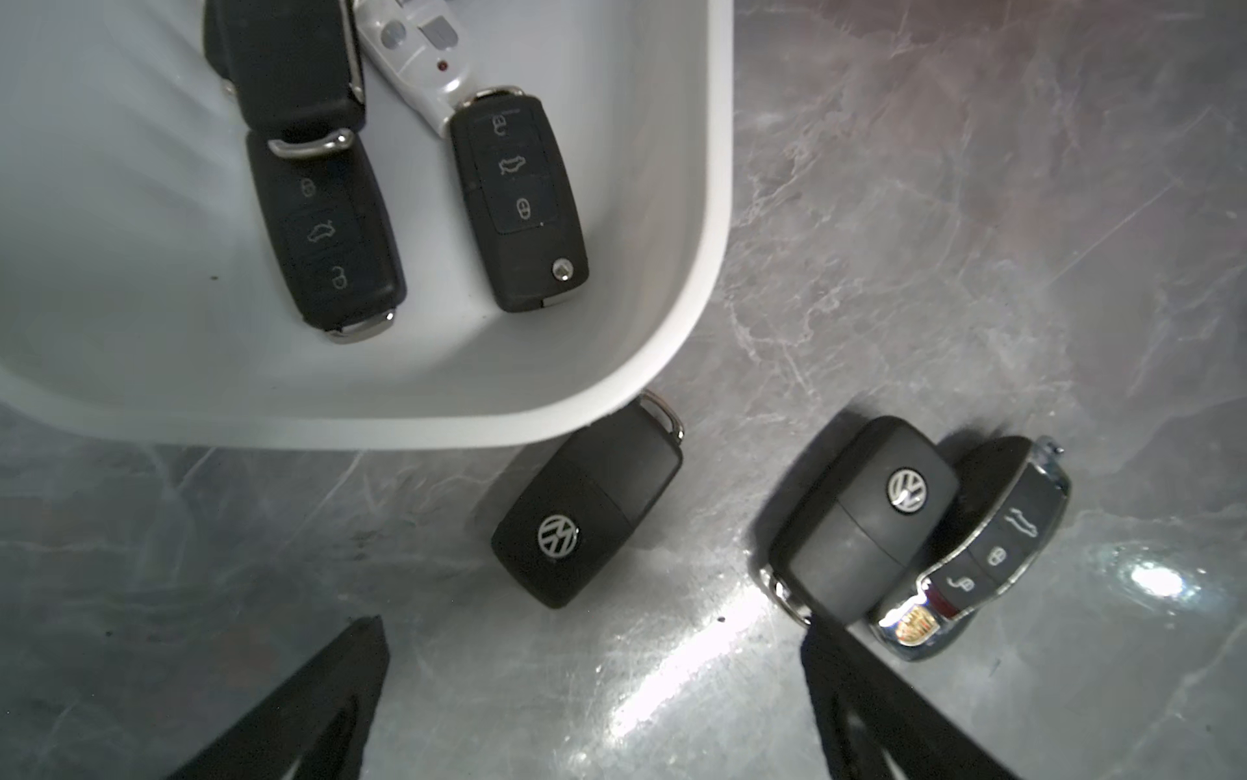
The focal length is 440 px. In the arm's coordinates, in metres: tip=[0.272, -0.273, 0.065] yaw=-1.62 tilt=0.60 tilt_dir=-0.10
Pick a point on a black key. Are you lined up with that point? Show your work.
Black key: at (586, 518)
Spot straight below the gripper: (598, 584)
Offset right in the picture ≈ -0.004 m
Offset up in the picture ≈ 0.019 m
Picture right, in the arm's axes = (cos(yaw), sin(yaw)) = (cos(-1.62), sin(-1.62)) = (-0.049, -0.999)
Picture up, in the arm's axes = (-sin(yaw), cos(yaw)) = (0.999, -0.049)
Move = offset right · picture right + offset up · picture up = -0.004 · (-0.049, -0.999) + 0.019 · (0.999, -0.049) = (0.019, 0.003) m
Goal = tip + move = (0.272, -0.273) + (0.019, 0.003) = (0.291, -0.270) m
Length of the move = √(0.019² + 0.003²) = 0.019 m
Lined up (within 0.02 m)? 0.019 < 0.02, so yes
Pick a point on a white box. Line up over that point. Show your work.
White box: at (716, 203)
Spot straight below the gripper: (598, 584)
Offset right in the picture ≈ 0.023 m
Offset up in the picture ≈ 0.085 m
Picture right, in the arm's axes = (cos(yaw), sin(yaw)) = (cos(-1.62), sin(-1.62)) = (-0.049, -0.999)
Picture up, in the arm's axes = (-sin(yaw), cos(yaw)) = (0.999, -0.049)
Move = offset right · picture right + offset up · picture up = 0.023 · (-0.049, -0.999) + 0.085 · (0.999, -0.049) = (0.084, -0.027) m
Goal = tip + move = (0.272, -0.273) + (0.084, -0.027) = (0.356, -0.300) m
Length of the move = √(0.084² + (-0.027)²) = 0.088 m
Lined up already (within 0.02 m)? 0.088 ≥ 0.02, so no
